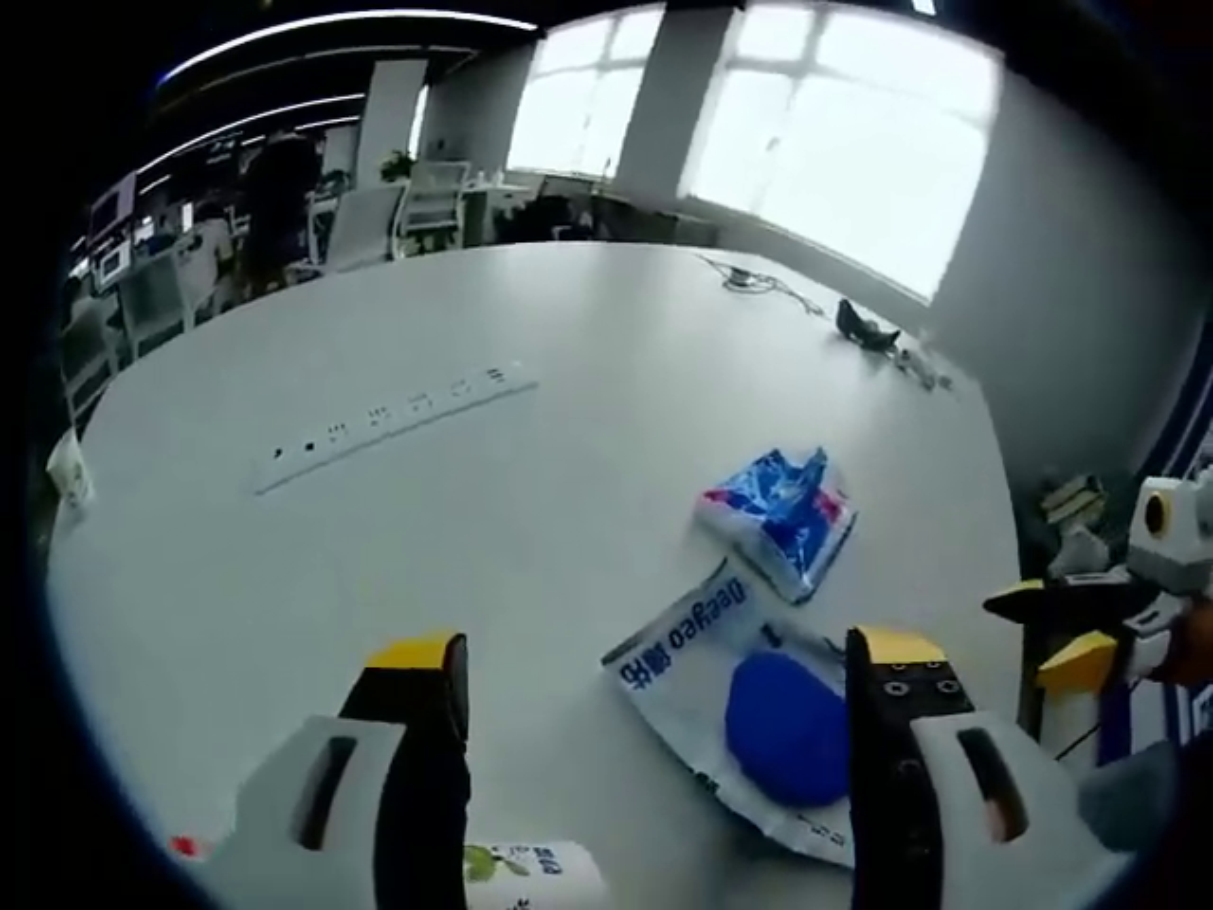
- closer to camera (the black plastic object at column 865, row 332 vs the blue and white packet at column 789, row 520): the blue and white packet
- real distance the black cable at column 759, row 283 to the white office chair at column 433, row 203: 256.8 cm
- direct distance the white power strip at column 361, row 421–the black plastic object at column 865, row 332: 103.1 cm
